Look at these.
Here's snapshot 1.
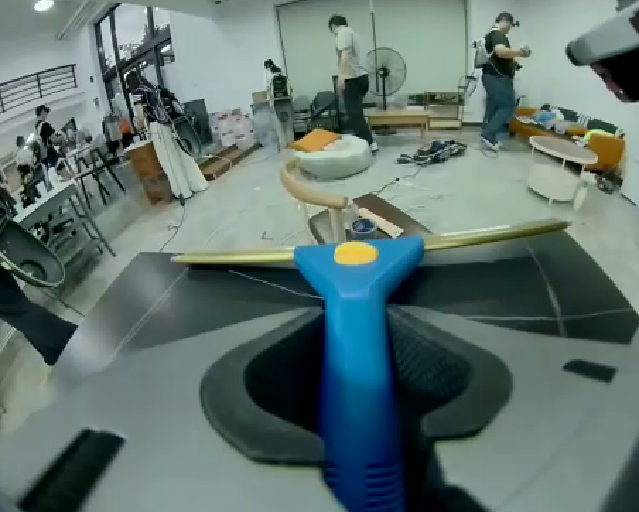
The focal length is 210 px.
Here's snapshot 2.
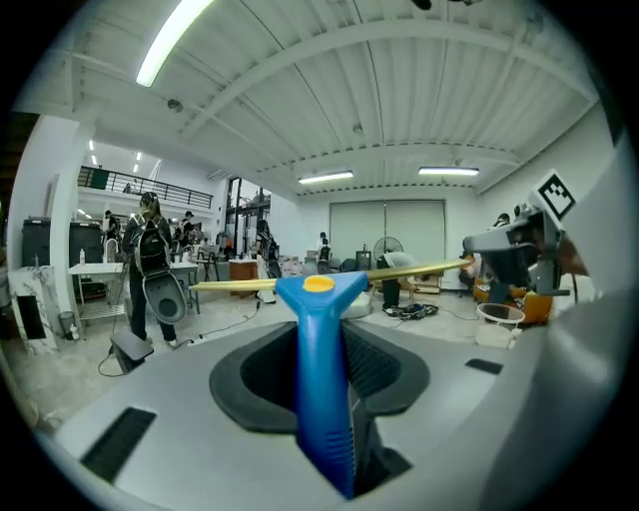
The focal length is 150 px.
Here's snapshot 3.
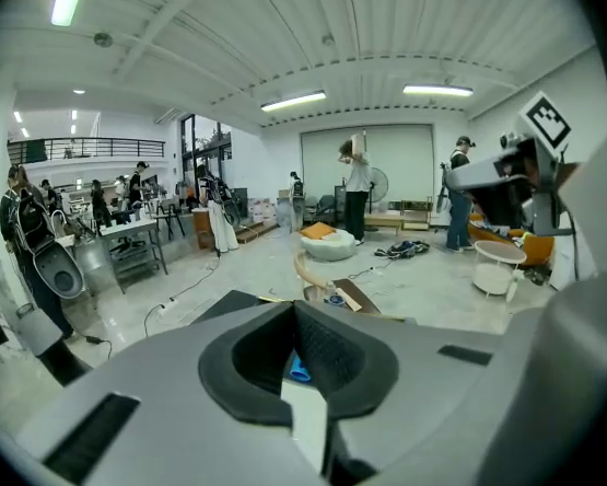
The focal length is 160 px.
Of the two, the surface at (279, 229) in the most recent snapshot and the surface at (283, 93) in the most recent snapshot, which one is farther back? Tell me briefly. The surface at (279, 229) in the most recent snapshot is more distant.
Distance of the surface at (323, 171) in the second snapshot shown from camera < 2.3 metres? no
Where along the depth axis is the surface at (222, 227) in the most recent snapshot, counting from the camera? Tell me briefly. Estimated at 2.60 metres.
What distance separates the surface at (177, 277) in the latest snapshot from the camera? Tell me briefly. Estimated at 1.85 metres.
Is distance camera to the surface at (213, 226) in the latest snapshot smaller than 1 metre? no
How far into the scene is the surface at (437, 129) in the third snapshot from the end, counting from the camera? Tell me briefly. It's about 2.91 metres away.
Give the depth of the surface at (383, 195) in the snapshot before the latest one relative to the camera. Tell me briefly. Roughly 4.11 metres.
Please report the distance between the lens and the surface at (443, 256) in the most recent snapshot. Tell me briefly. Approximately 2.12 metres.
